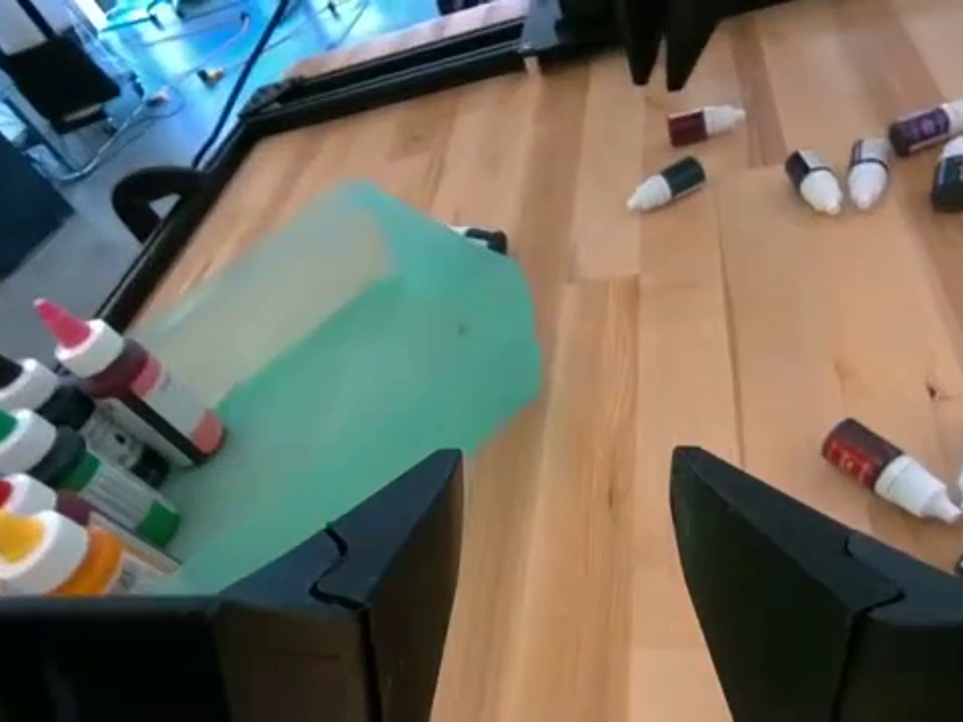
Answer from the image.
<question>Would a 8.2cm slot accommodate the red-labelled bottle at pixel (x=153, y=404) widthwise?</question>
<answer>Yes.</answer>
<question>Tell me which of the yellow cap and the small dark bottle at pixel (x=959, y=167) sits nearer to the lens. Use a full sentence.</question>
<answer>In this photo, of the yellow cap and the small dark bottle at pixel (x=959, y=167), the one closer to the camera is the yellow cap.</answer>
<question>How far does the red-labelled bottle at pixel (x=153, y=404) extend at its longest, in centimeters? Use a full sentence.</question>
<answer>The object referred to as the red-labelled bottle at pixel (x=153, y=404) is roughly 11.6cm long.</answer>
